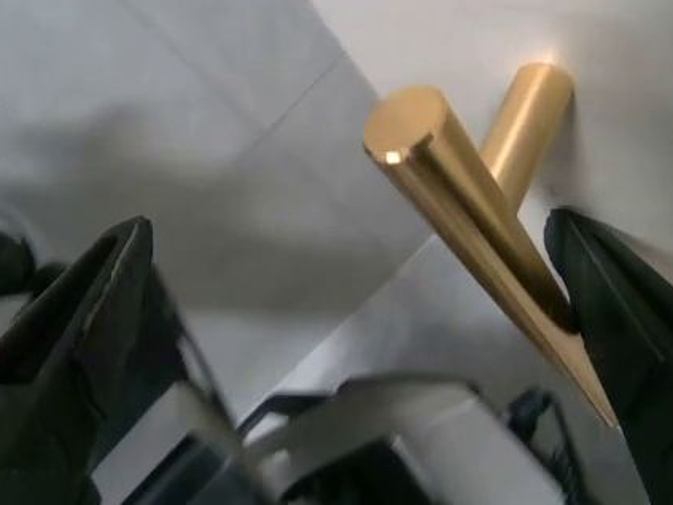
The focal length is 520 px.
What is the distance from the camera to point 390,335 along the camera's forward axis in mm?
916

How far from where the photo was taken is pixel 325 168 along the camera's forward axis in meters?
0.723

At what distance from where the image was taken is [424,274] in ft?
3.000

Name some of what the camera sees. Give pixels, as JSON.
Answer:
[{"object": "brass handle", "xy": [457, 180]}]

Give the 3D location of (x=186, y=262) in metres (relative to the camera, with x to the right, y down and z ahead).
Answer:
(-0.220, 0.014, 0.765)

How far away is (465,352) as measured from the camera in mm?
815

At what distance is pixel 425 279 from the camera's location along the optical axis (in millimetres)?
912

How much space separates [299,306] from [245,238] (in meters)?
0.181

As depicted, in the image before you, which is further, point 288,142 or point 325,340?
point 325,340

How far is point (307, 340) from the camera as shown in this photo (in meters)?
0.954

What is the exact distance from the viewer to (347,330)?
0.973 metres

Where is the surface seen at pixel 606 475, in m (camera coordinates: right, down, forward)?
(0.316, 0.260, 0.628)

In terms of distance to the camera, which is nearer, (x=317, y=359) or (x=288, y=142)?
(x=288, y=142)

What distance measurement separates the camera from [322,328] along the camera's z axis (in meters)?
0.943

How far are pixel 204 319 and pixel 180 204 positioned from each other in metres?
0.232

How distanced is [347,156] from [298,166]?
2.75 inches
